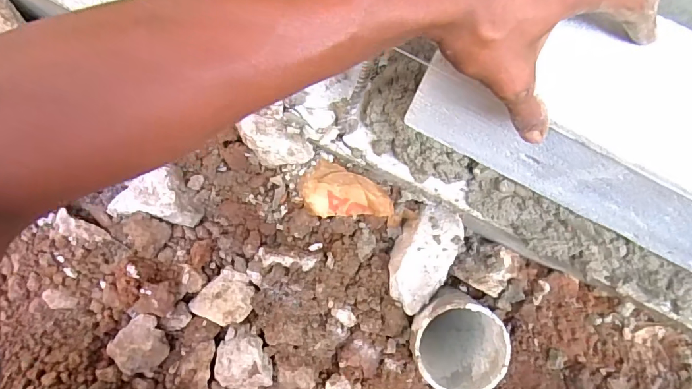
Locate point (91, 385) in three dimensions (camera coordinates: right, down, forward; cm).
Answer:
(-31.9, 24.0, 56.0)

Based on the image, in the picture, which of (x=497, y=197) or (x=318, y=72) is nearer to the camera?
(x=318, y=72)

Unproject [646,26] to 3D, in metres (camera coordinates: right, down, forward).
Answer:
(0.185, -0.104, 0.275)

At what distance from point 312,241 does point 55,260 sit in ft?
1.058

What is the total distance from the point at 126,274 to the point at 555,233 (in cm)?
52.2

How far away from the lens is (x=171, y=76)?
19.0 cm

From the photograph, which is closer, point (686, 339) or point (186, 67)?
point (186, 67)

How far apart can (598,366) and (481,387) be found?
187mm

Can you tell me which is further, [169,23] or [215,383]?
[215,383]

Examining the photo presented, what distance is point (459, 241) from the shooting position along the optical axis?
565mm

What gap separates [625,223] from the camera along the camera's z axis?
1.446ft

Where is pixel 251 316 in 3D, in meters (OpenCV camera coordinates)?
(-0.126, 0.162, 0.593)

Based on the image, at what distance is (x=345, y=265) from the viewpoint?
0.577m

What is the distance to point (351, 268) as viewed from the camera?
1.901 ft

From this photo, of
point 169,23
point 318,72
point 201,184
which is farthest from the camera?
point 201,184

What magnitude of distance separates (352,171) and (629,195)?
31.4 centimetres

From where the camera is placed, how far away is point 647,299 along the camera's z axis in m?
0.534

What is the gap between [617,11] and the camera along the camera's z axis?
25.7 centimetres

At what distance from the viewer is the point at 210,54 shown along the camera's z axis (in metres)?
0.194

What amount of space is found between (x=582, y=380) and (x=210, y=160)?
0.573 meters

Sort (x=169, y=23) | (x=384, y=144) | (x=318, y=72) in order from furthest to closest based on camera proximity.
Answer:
(x=384, y=144) > (x=318, y=72) > (x=169, y=23)

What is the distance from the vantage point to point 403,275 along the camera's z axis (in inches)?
22.31

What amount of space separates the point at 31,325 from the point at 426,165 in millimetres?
529
